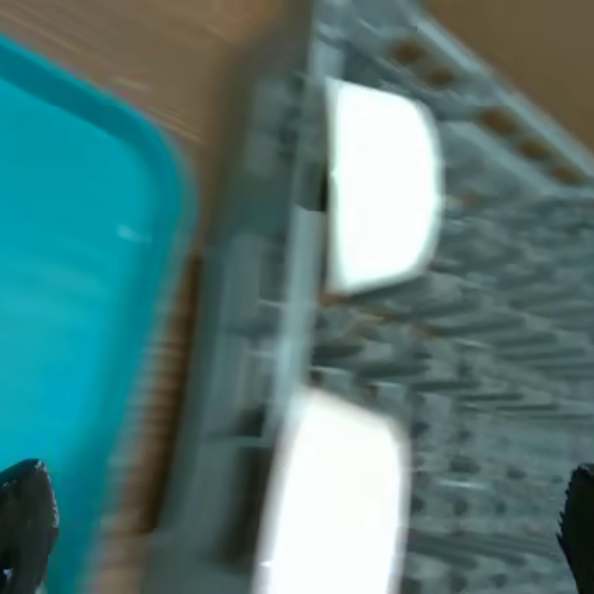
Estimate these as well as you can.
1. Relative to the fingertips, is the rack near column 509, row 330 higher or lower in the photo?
Higher.
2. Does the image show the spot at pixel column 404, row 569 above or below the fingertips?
Below.
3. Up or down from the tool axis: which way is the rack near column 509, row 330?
Down.
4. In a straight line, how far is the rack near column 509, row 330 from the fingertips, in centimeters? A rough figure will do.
About 40cm.
